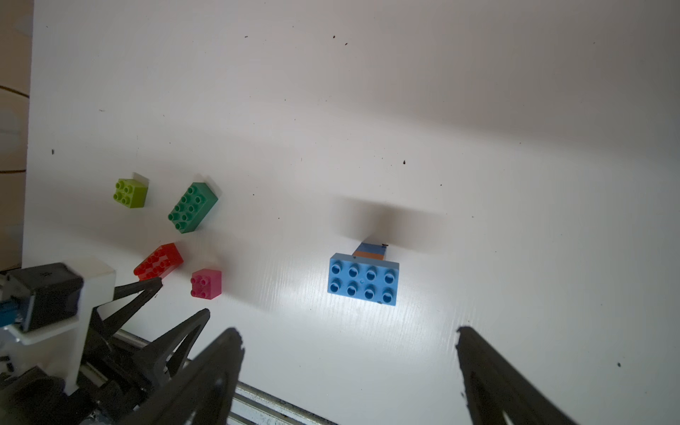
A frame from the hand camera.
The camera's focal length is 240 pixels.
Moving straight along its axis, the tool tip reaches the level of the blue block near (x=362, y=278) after 0.104 metres.
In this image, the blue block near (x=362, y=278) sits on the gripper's right.
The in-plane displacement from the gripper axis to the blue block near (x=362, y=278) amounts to 0.016 metres right and 0.060 metres down.
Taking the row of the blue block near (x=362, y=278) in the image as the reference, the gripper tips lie below it.
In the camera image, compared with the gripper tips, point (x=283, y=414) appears lower.
